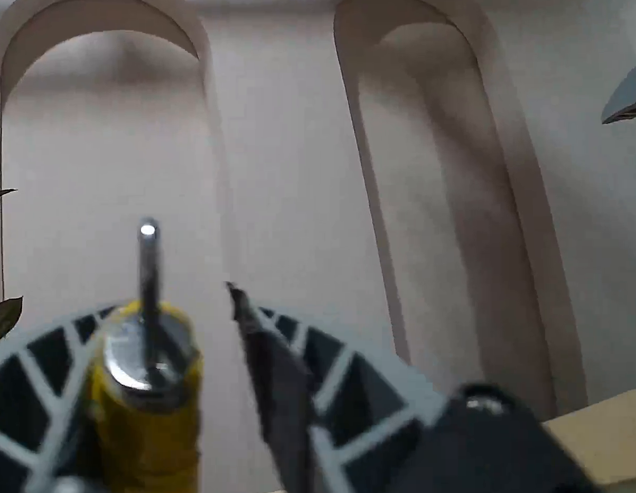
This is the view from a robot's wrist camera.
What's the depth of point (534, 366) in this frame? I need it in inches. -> 90.1
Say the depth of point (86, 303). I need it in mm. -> 1689
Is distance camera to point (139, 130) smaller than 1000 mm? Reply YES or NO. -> NO
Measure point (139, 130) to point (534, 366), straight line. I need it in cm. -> 185.7
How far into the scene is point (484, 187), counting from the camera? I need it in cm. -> 233.5
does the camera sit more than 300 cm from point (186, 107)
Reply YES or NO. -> NO
